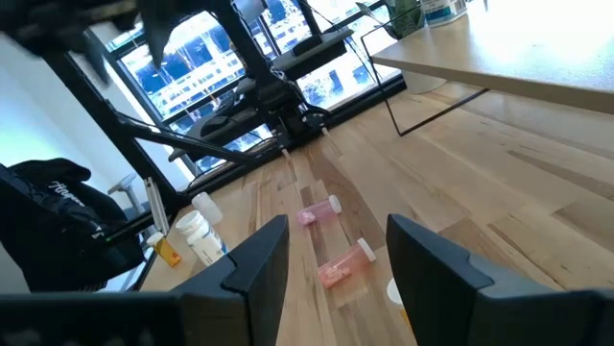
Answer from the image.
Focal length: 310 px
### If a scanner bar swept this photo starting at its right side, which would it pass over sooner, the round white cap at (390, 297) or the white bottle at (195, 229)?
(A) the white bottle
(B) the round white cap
(B)

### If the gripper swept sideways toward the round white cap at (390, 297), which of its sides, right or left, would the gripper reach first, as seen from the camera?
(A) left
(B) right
(A)

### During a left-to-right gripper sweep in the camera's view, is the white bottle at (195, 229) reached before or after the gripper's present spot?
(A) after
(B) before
(B)

